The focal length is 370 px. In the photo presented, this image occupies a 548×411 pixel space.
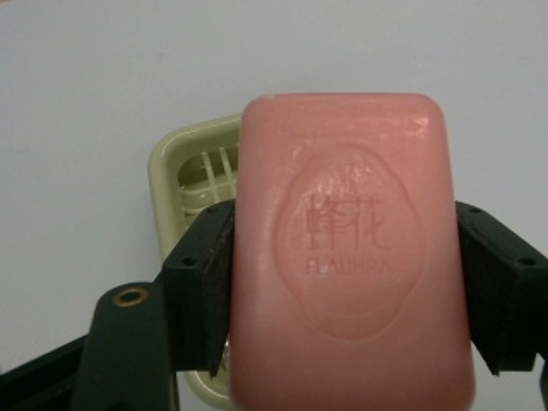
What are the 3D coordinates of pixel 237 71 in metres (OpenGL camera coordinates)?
(-0.022, 0.083, -0.233)

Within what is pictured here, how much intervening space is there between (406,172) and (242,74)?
174 millimetres

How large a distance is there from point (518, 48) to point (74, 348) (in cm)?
28.0

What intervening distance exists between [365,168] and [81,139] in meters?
0.190

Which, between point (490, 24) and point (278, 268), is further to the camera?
point (490, 24)

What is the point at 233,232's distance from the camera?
8.7 centimetres

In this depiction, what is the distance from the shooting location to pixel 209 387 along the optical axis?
0.129 metres

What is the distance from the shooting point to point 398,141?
0.273ft

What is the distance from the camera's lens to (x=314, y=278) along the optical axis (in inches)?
3.03

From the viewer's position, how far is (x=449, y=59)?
22.7 centimetres

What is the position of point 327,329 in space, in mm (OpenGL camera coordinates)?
(11, -25, -74)

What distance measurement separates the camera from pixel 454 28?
0.238 metres

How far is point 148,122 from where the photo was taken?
0.723 ft

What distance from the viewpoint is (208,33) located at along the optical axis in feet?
0.814

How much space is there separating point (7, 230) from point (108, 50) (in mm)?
126

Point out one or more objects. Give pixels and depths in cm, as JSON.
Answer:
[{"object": "slotted dish", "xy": [194, 184], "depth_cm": 18.4}]

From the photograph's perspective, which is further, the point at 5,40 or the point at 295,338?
the point at 5,40

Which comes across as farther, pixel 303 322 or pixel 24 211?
pixel 24 211
